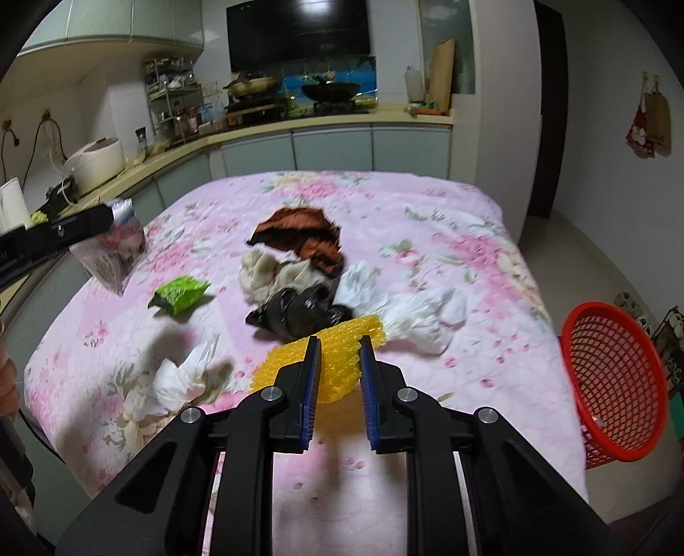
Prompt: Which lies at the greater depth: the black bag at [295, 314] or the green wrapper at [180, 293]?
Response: green wrapper

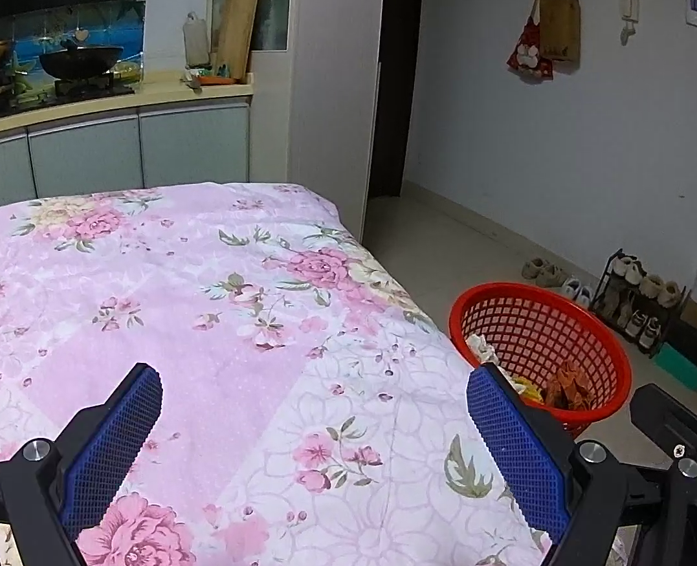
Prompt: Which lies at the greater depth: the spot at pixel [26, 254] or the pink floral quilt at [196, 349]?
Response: spot at pixel [26, 254]

